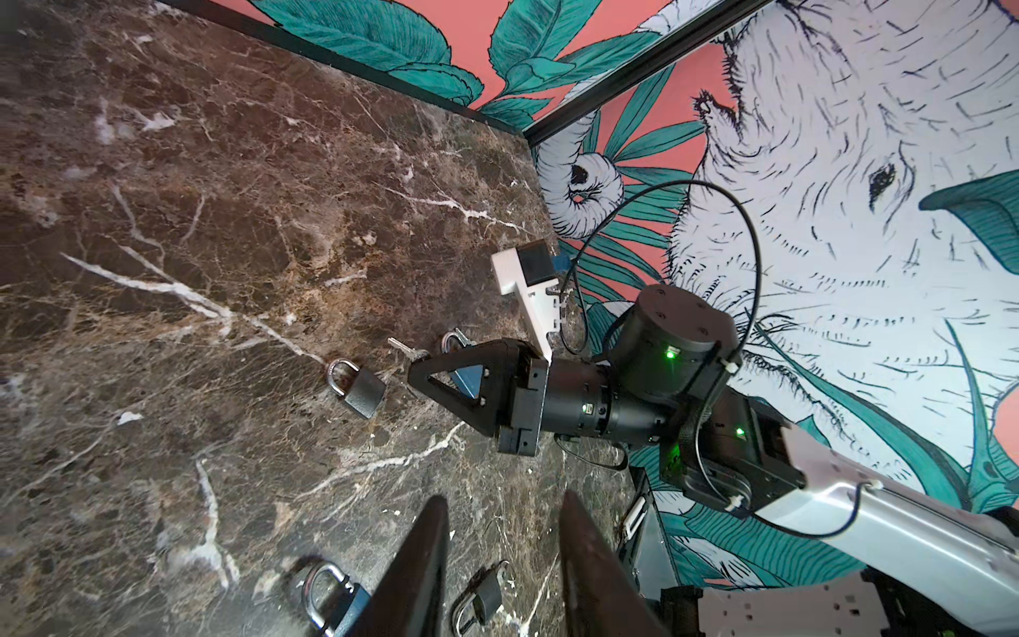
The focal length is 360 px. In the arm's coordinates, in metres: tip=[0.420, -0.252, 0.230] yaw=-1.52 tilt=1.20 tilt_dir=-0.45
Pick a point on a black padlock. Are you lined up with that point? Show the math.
Black padlock: pixel (362, 396)
Where the gripper would land, going straight down: (214, 513)
Gap right in the picture ≈ 0.074 m
Gap up in the picture ≈ 0.078 m
Picture right, in the arm's axes = (cos(yaw), sin(yaw)) = (cos(-1.52), sin(-1.52)) = (0.051, -0.999)
Picture up, in the arm's axes = (-sin(yaw), cos(yaw)) = (0.999, 0.051)
Move = gap right × picture right + gap up × picture up = 0.074 × (0.051, -0.999) + 0.078 × (0.999, 0.051) = (0.082, -0.070) m
Target = tip + move = (0.420, -0.252) + (0.082, -0.070) = (0.502, -0.322) m
Length of the move = √(0.082² + (-0.070)²) = 0.108 m
Lined up (within 0.02 m)? 0.108 ≥ 0.02, so no
